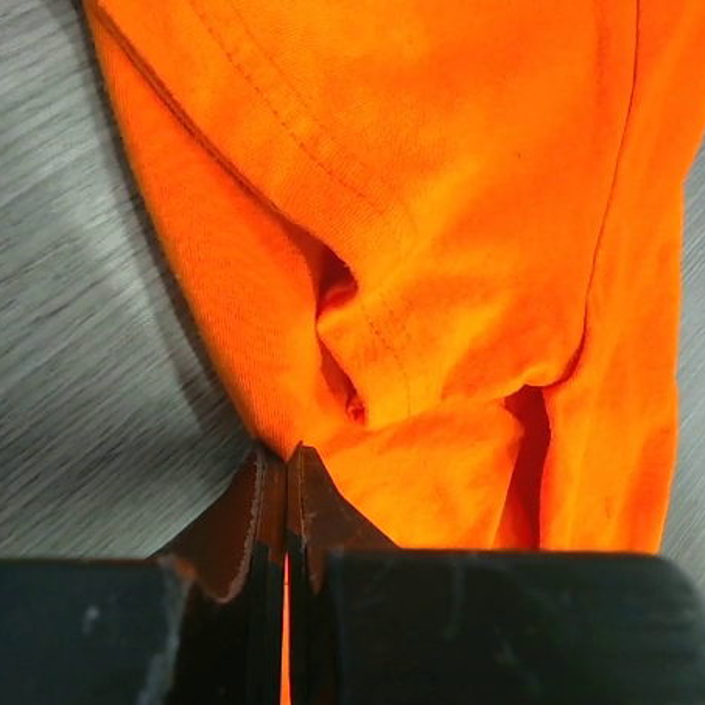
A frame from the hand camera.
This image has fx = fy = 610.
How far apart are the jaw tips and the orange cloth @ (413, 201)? 6.9 cm away.
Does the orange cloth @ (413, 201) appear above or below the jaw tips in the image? The orange cloth @ (413, 201) appears above the jaw tips in the image.
